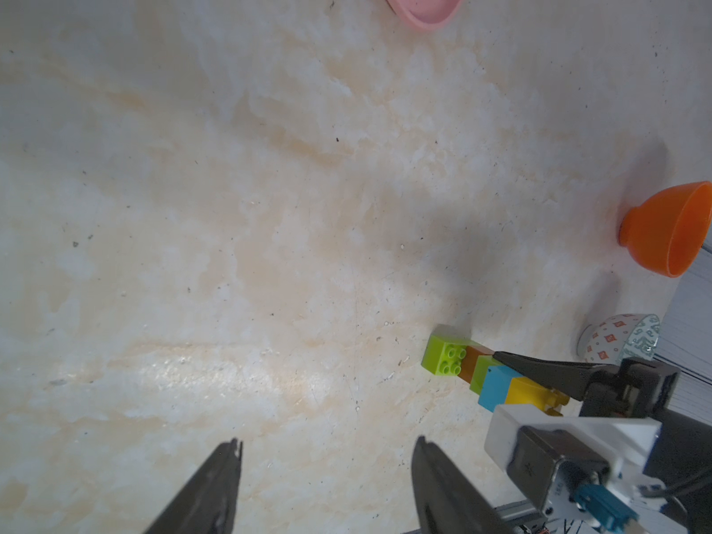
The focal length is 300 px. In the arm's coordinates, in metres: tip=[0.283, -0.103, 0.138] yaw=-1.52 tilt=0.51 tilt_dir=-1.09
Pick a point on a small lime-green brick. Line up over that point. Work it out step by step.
Small lime-green brick: at (447, 349)
Going straight down, the gripper lands at: (233, 314)
Error right in the image ≈ 0.188 m
Error up in the image ≈ -0.059 m
Image right, in the arm's axes = (cos(yaw), sin(yaw)) = (cos(-1.52), sin(-1.52)) = (0.051, -0.999)
Image up, in the arm's axes = (-sin(yaw), cos(yaw)) = (0.999, 0.051)
Move = error right × image right + error up × image up = 0.188 × (0.051, -0.999) + (-0.059) × (0.999, 0.051) = (-0.049, -0.191) m
Goal = tip + move = (0.283, -0.103) + (-0.049, -0.191) = (0.234, -0.294) m
Length of the move = √((-0.049)² + (-0.191)²) = 0.197 m
Lined up before moving (within 0.02 m)? 0.197 ≥ 0.02, so no
